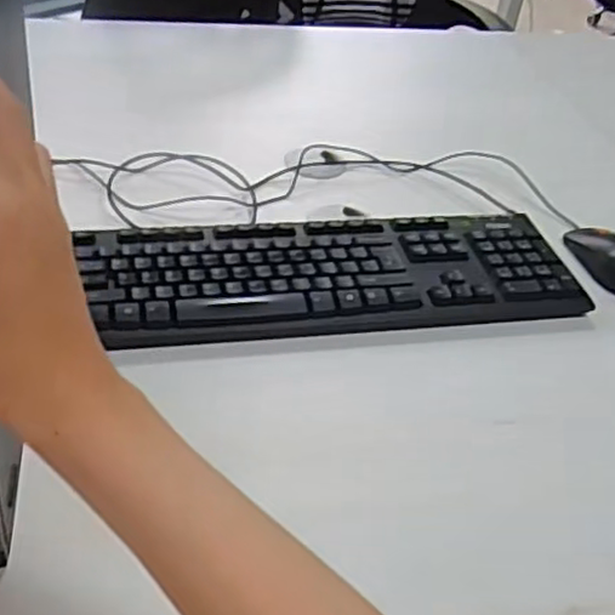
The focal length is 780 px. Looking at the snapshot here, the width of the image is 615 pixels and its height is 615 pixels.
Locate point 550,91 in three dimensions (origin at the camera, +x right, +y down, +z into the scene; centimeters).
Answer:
(37.7, -33.7, 121.1)

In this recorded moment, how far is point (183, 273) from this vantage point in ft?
2.08

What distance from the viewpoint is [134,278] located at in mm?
623

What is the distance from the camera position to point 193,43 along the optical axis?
1.19 m

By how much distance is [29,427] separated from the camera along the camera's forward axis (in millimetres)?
287

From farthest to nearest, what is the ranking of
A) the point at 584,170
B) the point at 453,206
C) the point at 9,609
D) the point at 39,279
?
the point at 584,170
the point at 453,206
the point at 9,609
the point at 39,279

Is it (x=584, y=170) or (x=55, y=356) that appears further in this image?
(x=584, y=170)

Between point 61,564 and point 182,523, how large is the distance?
0.21 m

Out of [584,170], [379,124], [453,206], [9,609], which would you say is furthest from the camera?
[379,124]

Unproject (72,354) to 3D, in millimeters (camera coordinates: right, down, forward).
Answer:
(-91, 18, 297)

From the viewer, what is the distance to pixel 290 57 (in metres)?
1.22

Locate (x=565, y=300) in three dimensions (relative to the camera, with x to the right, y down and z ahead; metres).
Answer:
(0.226, -0.008, 0.696)

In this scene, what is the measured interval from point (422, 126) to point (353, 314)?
53.2 cm

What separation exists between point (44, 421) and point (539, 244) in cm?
57.3

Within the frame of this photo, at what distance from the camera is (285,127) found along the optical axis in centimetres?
102.0

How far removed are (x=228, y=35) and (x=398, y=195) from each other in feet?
1.84

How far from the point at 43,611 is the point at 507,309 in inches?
16.99

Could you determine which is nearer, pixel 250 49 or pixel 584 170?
pixel 584 170

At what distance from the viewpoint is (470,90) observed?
1205 mm

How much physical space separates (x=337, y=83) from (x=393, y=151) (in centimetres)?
23.4

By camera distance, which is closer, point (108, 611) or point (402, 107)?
point (108, 611)

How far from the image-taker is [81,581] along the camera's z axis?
46.3 centimetres

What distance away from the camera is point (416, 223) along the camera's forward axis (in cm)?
74.3
